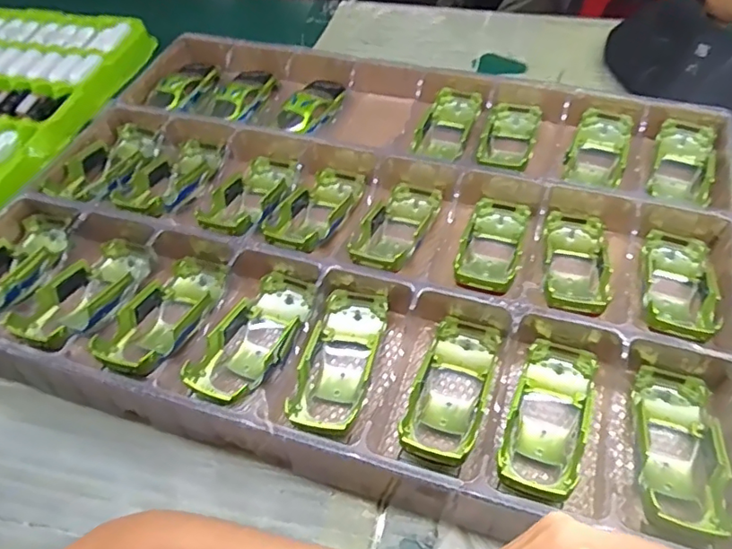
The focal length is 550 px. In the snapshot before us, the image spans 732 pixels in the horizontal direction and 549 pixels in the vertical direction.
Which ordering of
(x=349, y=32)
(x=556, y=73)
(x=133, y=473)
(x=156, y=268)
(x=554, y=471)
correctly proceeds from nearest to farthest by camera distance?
1. (x=554, y=471)
2. (x=133, y=473)
3. (x=156, y=268)
4. (x=556, y=73)
5. (x=349, y=32)

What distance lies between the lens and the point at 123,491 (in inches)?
15.72

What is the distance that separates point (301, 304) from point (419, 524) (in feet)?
0.687

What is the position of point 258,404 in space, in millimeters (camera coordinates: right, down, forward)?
(-74, 91, 384)

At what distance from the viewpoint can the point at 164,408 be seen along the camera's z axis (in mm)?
404

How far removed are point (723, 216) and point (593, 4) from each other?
4.954 ft

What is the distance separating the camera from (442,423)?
0.399 meters

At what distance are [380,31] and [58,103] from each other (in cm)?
43.1

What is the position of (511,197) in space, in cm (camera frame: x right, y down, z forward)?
(14.1, -7.4, 52.6)

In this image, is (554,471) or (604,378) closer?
(554,471)

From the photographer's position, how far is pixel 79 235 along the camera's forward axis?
529mm

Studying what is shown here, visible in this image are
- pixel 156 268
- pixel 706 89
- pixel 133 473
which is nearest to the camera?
pixel 133 473

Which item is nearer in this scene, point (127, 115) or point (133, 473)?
point (133, 473)

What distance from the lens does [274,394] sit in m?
0.423

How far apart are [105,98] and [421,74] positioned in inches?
15.17

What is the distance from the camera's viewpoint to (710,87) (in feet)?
1.922

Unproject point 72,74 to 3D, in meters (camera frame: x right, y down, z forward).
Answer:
(-0.372, -0.254, 0.726)

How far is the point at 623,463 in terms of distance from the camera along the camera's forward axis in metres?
0.388

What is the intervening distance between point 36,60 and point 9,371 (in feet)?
1.520

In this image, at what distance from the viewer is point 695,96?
0.597m

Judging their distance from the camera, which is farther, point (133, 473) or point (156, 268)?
point (156, 268)

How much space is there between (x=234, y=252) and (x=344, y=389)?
0.153 meters

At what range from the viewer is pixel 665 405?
399 mm
